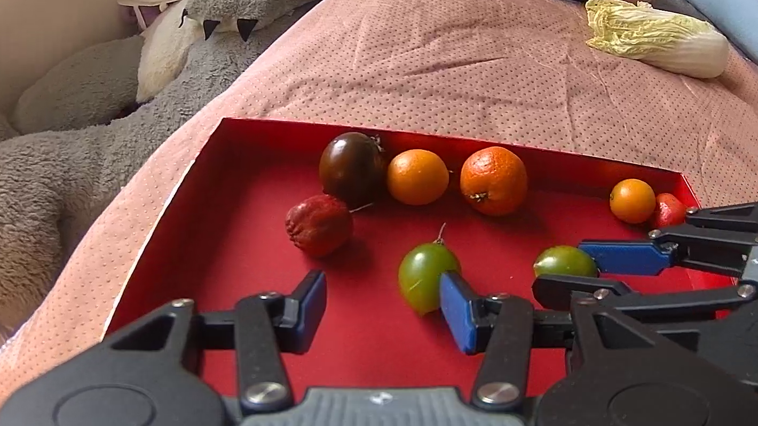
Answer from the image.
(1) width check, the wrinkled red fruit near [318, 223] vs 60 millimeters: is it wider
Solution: Nope.
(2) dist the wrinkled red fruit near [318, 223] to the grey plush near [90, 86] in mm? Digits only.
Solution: 808
